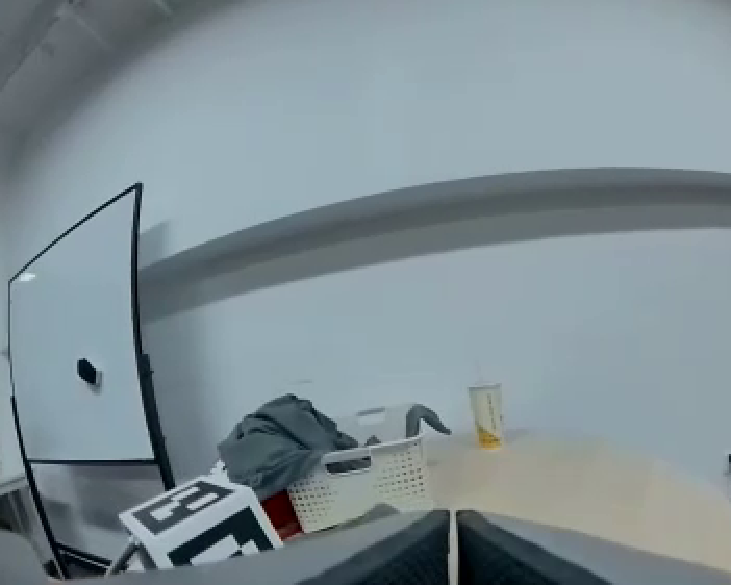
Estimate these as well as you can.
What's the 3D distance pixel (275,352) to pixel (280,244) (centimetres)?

37 cm

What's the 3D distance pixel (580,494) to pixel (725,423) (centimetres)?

104 cm

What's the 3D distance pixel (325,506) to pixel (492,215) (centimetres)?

93 cm

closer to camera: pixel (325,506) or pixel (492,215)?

pixel (325,506)

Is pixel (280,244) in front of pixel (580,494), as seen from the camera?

no

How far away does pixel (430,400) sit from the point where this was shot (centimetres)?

94 cm

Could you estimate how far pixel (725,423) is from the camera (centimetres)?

60 cm

